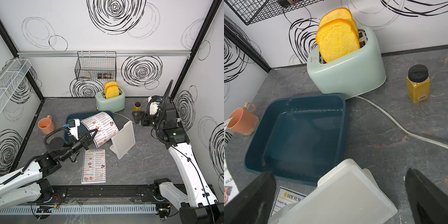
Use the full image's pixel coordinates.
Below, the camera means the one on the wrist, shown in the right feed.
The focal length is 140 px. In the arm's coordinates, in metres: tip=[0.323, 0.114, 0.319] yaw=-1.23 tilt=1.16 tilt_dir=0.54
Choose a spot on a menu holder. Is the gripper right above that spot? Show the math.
Menu holder: at (345, 194)
Going straight down, the gripper lands at: (391, 201)
Gap right in the picture ≈ -0.054 m
Gap up in the picture ≈ 0.003 m
Picture right, in the arm's axes = (cos(yaw), sin(yaw)) = (cos(-1.23), sin(-1.23)) = (0.334, -0.942)
Picture up, in the arm's axes = (-sin(yaw), cos(yaw)) = (0.942, 0.334)
Move = gap right × picture right + gap up × picture up = -0.054 × (0.334, -0.942) + 0.003 × (0.942, 0.334) = (-0.015, 0.052) m
Target = tip + move = (0.323, 0.114) + (-0.015, 0.052) = (0.308, 0.166) m
Distance to move = √((-0.015)² + 0.052²) = 0.054 m
Lined up (within 0.02 m)? 0.054 ≥ 0.02, so no
